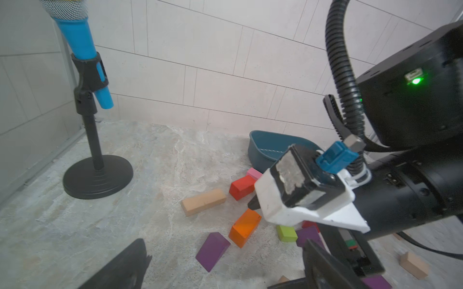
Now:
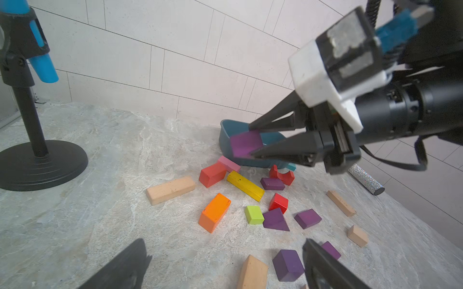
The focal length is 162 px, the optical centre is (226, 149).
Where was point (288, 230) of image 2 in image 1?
hidden
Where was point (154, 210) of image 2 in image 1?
[188, 221]
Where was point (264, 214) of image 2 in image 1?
[297, 231]
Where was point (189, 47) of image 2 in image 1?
[219, 64]
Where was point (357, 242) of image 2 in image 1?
[413, 273]
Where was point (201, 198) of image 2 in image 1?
[232, 211]
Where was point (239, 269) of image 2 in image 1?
out of view
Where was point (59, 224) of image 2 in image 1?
[112, 230]
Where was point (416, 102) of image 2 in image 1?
moved
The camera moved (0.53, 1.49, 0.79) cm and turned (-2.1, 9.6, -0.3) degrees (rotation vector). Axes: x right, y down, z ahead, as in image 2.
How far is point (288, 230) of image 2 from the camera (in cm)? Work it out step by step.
In image 1: hidden, so can't triangulate
Depth by eye ≈ 34.1 cm
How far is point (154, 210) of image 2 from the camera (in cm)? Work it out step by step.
In image 1: (188, 221)
Lens distortion: small
Without the rotation = (188, 221) rotated by (2.1, -9.6, 0.3) degrees = (158, 217)
Disparity in y = 217 − 210 = 7 px, too small to triangulate
Depth by eye ≈ 28.4 cm
